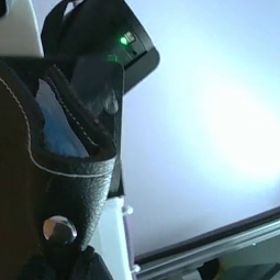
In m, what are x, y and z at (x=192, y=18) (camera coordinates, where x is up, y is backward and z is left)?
(0.206, -0.745, -0.086)

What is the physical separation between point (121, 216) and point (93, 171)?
317mm

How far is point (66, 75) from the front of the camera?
0.213 metres

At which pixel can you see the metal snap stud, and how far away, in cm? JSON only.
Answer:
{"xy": [60, 230], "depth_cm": 8.3}

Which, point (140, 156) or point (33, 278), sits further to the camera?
point (140, 156)

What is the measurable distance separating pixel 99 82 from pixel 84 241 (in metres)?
0.116

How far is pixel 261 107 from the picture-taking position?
0.843 meters

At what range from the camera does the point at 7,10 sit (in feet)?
0.684

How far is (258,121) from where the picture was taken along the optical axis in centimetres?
85.1

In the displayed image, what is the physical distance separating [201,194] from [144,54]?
0.593 m

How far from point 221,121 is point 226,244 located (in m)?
0.250

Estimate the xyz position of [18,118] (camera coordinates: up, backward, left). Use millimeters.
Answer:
(6, -105, 31)

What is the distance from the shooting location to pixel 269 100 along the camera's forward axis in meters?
0.843

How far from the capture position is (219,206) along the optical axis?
891mm

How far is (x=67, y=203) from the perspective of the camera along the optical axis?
8.3 cm

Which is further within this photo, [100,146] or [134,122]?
[134,122]

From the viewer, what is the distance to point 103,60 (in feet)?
0.690

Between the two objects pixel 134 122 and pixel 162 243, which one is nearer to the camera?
pixel 134 122

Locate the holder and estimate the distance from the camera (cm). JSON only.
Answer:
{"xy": [9, 181], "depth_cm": 10.8}
